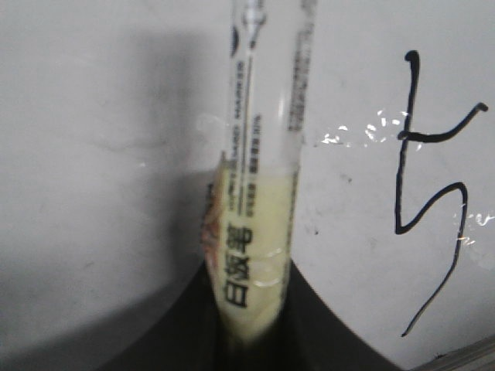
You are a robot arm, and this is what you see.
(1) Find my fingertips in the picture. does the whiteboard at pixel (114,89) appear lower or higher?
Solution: In the picture, the whiteboard at pixel (114,89) appears higher than the fingertips.
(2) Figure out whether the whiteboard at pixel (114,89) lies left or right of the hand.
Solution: left
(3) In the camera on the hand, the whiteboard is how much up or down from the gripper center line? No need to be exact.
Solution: Jog 2 inches up.
